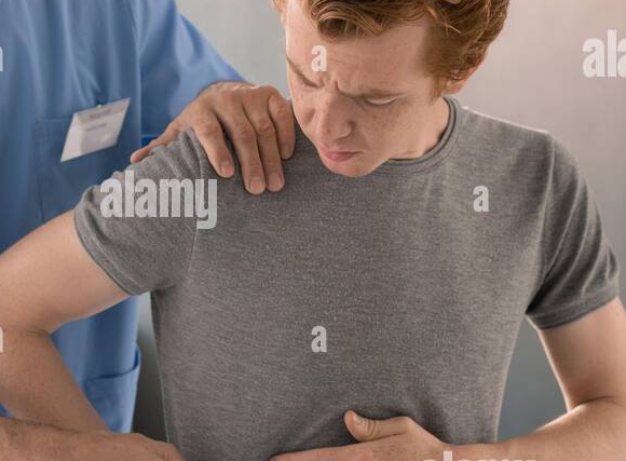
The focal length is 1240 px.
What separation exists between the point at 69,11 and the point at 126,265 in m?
0.44

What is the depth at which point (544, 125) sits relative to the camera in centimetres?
284

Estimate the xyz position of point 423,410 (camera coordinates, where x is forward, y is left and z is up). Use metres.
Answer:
(1.22, -0.11, -0.18)

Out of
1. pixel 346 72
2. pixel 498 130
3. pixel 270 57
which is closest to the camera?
pixel 346 72

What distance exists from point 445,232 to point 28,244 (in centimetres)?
41

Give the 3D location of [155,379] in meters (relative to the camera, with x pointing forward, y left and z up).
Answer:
(3.49, 0.44, -0.42)

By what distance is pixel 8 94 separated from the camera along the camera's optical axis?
1.40 meters

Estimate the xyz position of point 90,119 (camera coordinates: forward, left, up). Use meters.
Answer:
(1.41, 0.26, 0.13)

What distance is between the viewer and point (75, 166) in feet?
4.64

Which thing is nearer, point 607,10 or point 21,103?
point 21,103

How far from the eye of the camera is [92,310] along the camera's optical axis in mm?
1218

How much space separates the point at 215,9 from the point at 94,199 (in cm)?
236

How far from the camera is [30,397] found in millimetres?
1217

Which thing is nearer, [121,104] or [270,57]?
[121,104]

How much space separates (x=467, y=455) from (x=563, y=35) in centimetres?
176

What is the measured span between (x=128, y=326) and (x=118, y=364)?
5 centimetres

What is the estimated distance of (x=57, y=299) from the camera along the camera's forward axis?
119 centimetres

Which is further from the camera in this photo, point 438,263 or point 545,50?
point 545,50

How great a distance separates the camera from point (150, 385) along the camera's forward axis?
348 centimetres

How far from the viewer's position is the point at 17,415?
1236 mm

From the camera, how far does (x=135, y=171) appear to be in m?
1.18

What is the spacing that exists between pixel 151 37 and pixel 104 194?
0.41 meters

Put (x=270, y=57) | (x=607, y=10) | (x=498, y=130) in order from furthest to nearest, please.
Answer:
(x=270, y=57), (x=607, y=10), (x=498, y=130)
